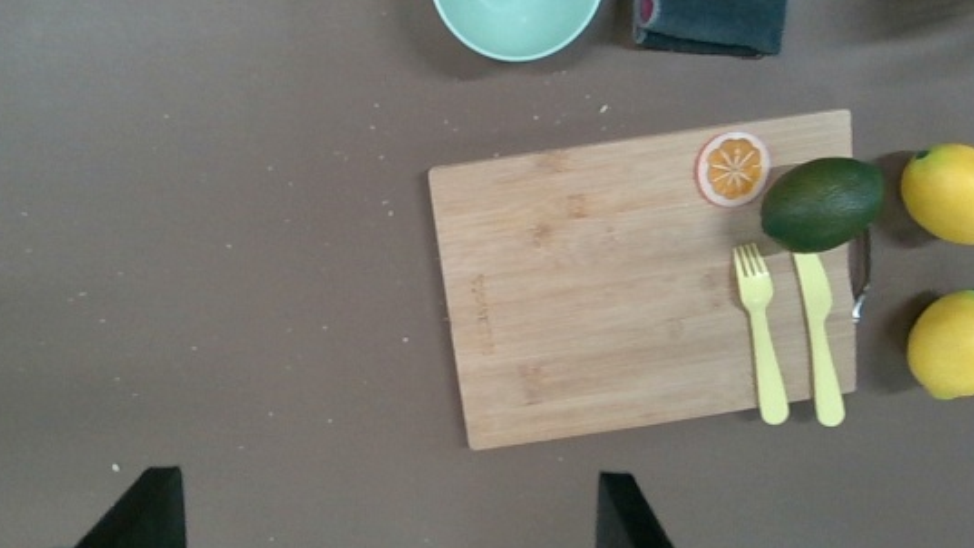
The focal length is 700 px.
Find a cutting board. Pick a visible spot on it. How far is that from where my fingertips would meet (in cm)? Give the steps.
Where the fingertips would meet: at (397, 489), depth: about 16.4 cm
Cutting board: at (597, 316), depth: about 56.4 cm
Forward = object depth - fingertip depth = 56.4 - 16.4 = 40.0 cm
Right of the fingertips: about 13.4 cm
Down from the fingertips: about 0.7 cm
Straight-line distance = sqrt(forward^2 + right^2 + down^2) = sqrt(40.0^2 + 13.4^2 + 0.7^2) = 42.2 cm
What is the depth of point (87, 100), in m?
0.53
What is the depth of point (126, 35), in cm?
52.2
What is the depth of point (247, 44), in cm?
52.6
